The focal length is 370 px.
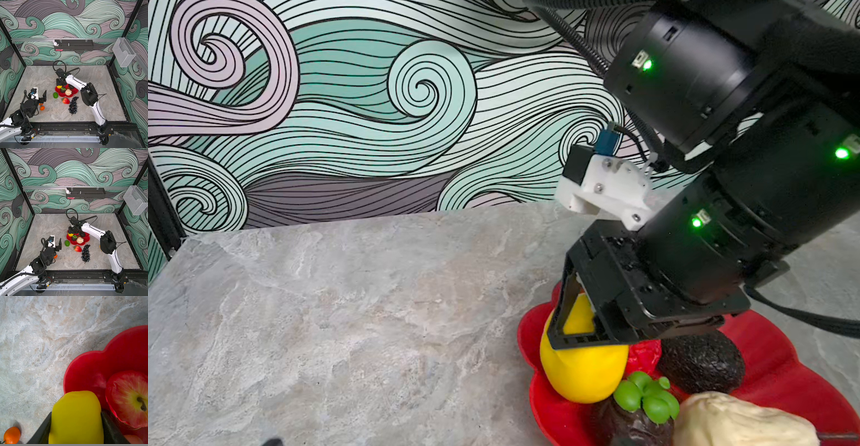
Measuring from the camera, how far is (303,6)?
48.1 centimetres

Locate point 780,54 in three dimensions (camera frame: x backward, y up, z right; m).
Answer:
(-0.179, 0.065, 0.113)

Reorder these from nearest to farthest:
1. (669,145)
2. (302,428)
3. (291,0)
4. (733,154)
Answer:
(733,154) → (669,145) → (302,428) → (291,0)

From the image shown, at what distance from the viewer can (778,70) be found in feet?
0.597

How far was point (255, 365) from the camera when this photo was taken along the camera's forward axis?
35.9 cm

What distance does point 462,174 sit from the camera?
658 millimetres

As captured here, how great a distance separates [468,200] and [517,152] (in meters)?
0.117

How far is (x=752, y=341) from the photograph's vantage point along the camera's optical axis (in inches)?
15.67

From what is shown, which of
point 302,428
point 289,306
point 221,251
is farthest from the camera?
point 221,251

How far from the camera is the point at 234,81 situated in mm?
494

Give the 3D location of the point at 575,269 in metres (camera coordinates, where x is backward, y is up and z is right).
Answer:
(-0.256, -0.029, 0.045)

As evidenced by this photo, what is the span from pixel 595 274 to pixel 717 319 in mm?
81

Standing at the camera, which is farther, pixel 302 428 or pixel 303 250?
pixel 303 250

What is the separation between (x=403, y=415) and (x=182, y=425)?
0.208 m

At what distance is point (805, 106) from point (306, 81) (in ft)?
1.842

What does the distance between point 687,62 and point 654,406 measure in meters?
0.226

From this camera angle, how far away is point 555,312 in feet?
0.958

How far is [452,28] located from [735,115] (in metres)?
0.456

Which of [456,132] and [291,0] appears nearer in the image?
[291,0]

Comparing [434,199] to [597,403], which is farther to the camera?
[434,199]

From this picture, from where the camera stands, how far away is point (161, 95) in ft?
1.551

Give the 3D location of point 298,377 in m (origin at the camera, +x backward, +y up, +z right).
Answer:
(-0.353, -0.151, -0.214)

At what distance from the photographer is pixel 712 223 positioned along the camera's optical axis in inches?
8.21
